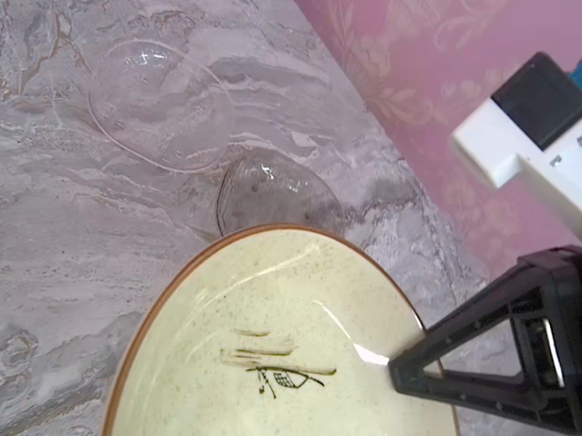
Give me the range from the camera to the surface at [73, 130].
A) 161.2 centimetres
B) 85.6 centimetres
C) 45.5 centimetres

C

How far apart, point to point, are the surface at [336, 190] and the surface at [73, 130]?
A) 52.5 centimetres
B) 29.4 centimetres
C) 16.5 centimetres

B

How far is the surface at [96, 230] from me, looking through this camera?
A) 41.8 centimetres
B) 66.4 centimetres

A

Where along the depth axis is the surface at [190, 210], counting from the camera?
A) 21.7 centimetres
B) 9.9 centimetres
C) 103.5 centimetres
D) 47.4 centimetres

D

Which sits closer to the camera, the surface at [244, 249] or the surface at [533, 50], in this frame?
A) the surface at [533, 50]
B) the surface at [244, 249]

B

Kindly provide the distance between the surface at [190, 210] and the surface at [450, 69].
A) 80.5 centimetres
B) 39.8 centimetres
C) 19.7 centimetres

B

